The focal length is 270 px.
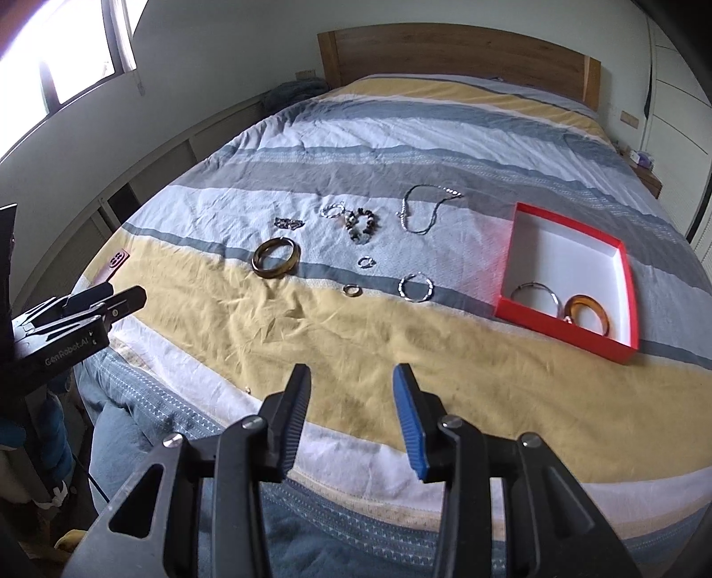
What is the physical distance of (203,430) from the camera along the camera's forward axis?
0.224 m

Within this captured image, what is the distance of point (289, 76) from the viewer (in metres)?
1.536

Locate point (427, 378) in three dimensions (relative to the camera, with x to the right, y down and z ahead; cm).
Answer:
(7.2, 7.5, 24.9)

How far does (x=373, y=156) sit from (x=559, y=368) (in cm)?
58.0

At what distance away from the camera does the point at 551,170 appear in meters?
0.498

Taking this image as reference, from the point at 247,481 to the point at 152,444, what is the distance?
28.8cm

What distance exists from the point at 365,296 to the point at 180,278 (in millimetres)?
315

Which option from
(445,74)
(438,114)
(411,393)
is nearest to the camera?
(411,393)

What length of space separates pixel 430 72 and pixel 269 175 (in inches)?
55.78

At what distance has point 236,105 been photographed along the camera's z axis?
4.489ft

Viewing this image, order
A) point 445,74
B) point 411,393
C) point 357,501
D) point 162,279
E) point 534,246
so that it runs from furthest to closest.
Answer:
point 445,74 → point 162,279 → point 534,246 → point 357,501 → point 411,393

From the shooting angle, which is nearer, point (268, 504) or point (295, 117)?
point (268, 504)

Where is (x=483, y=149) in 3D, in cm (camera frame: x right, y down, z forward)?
(34.1, -39.1, 57.4)

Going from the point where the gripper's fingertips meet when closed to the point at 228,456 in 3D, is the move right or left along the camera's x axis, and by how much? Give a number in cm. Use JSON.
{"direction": "left", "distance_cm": 3.5}

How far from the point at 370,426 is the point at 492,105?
1.391 metres

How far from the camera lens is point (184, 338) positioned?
0.328m

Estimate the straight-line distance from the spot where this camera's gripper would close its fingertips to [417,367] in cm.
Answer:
14.6

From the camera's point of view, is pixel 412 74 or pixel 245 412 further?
pixel 412 74

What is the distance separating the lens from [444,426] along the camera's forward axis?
0.076 m

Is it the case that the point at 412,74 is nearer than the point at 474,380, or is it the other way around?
the point at 474,380

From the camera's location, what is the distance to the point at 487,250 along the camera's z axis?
0.349 m

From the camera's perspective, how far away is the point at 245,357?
296mm

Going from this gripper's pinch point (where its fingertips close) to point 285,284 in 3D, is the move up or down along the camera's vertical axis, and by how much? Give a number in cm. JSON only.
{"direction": "up", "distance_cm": 5.7}

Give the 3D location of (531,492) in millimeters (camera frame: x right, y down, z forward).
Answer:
(47, 50, 46)

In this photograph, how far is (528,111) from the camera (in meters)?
0.858

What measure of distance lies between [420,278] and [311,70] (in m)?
2.050

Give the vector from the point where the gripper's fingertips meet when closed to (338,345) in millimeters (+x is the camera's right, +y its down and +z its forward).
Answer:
(-15, 12, 159)
